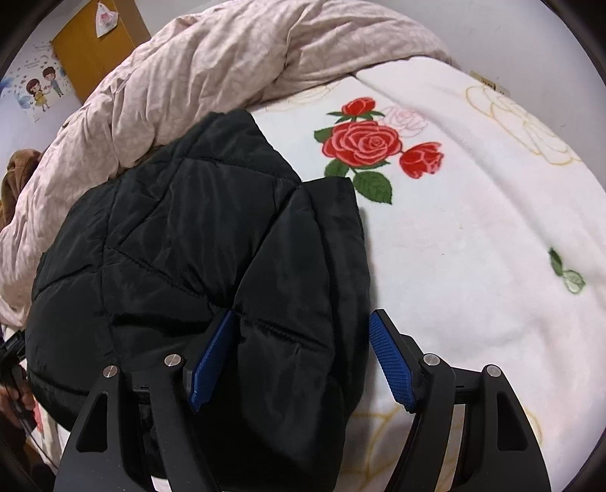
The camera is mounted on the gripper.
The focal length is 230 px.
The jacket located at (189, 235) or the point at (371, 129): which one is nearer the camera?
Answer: The jacket located at (189, 235).
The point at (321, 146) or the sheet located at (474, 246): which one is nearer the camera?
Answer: The sheet located at (474, 246).
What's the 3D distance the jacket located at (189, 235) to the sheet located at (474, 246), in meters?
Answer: 0.19 m.
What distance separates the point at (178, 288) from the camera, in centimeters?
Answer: 12 cm.
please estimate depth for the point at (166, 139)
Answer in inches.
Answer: 16 in.
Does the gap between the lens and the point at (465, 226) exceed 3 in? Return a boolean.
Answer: True
